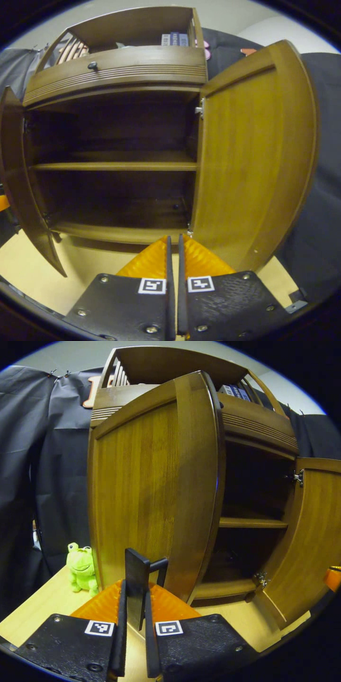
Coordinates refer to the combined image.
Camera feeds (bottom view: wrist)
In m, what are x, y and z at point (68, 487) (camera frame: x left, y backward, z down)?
(0.442, -0.545, -0.126)

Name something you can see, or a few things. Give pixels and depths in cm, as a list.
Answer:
- green frog toy (81,568): 39.5 cm
- worktop (41,605): 27.5 cm

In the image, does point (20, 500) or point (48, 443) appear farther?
point (48, 443)

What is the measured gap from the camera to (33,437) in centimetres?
33.9

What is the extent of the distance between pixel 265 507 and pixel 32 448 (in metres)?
0.919

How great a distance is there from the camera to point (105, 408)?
0.224 m

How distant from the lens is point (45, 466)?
451mm

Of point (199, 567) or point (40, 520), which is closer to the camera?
point (199, 567)

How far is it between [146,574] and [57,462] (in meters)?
0.672

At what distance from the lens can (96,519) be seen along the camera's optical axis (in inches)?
10.98

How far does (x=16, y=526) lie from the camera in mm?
350

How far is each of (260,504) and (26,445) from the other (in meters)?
0.937

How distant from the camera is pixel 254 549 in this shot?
53.1 centimetres

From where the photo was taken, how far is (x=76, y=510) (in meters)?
0.589

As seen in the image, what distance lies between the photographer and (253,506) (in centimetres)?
57.4

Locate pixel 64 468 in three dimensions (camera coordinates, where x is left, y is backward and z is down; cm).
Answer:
(45.0, -51.4, -22.2)

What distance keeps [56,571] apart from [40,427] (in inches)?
32.54

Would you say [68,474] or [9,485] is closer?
[9,485]
